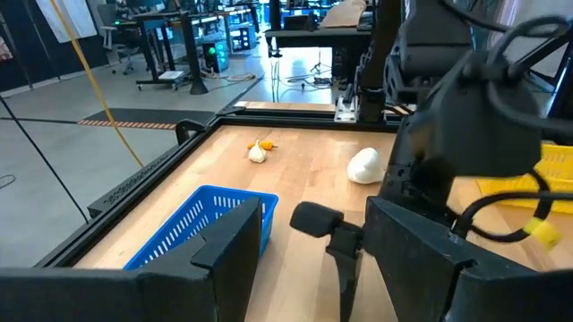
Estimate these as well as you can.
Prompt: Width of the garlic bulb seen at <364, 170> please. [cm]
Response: 5.3

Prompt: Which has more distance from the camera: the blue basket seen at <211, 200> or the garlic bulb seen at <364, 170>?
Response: garlic bulb

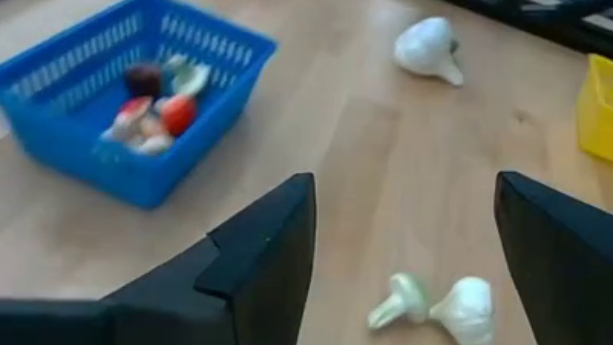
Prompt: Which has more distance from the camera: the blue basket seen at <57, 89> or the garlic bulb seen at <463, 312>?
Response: blue basket

